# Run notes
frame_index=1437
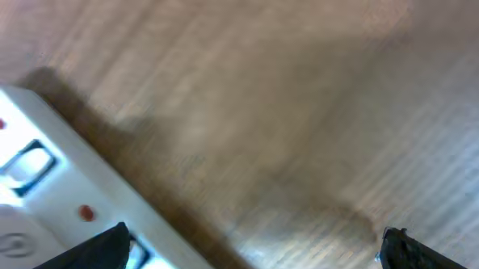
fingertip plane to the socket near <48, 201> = 11 mm.
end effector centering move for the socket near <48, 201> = Left 82 mm, up 8 mm.
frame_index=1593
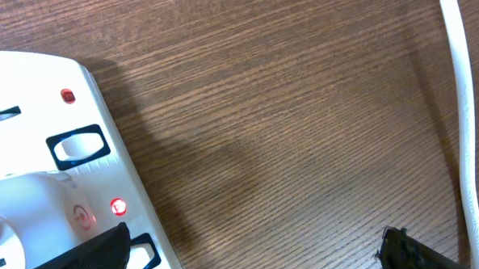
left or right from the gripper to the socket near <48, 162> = Left.
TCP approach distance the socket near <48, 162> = 23 mm.
